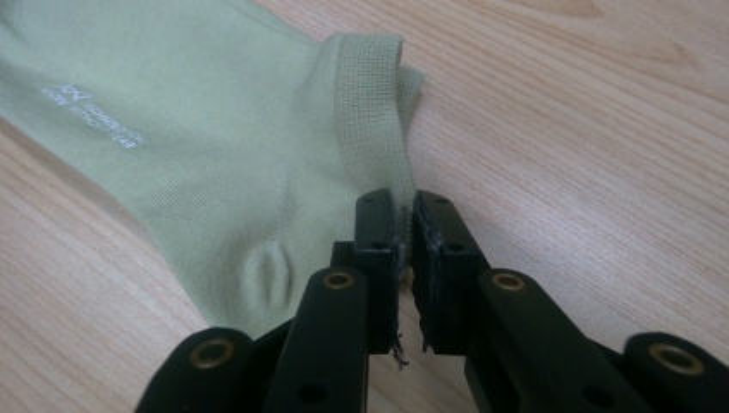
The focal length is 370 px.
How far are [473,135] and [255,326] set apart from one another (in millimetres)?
91

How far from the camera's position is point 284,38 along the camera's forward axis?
0.126 m

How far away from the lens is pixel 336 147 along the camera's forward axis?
0.338ft

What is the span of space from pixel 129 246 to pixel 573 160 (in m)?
0.149

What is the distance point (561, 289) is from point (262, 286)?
90 millimetres

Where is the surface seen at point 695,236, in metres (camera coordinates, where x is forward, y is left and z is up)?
(0.118, -0.106, -0.009)

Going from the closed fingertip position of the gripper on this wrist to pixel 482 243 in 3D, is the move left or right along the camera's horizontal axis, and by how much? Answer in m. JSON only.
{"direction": "right", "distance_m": 0.029}

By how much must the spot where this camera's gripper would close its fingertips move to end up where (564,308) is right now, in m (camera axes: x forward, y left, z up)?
(0.002, -0.053, -0.023)

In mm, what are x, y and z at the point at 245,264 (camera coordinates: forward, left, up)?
(99, 31, -15)

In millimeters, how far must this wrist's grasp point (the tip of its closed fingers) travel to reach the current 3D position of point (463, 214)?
25

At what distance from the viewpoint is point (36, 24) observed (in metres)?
0.132

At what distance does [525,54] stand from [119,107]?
136mm

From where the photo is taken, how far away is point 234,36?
0.119 metres

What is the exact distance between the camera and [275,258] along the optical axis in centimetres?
9.8

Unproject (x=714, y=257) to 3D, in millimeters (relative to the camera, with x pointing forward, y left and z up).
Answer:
(117, -111, -16)

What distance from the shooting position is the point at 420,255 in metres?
0.087

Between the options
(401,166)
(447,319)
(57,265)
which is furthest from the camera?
(57,265)

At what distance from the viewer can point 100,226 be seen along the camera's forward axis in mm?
122

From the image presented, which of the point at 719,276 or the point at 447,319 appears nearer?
the point at 447,319

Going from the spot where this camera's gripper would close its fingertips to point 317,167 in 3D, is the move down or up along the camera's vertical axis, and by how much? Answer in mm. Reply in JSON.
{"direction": "up", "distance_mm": 19}

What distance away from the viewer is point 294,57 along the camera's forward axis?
11.6 cm

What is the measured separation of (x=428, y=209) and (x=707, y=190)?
0.337 ft

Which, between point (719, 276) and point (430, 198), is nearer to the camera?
point (430, 198)

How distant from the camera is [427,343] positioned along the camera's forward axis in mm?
81

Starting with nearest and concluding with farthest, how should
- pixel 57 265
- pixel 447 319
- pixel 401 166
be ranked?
pixel 447 319, pixel 401 166, pixel 57 265

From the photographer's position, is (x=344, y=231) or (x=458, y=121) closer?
(x=344, y=231)

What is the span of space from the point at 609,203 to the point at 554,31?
0.214 feet
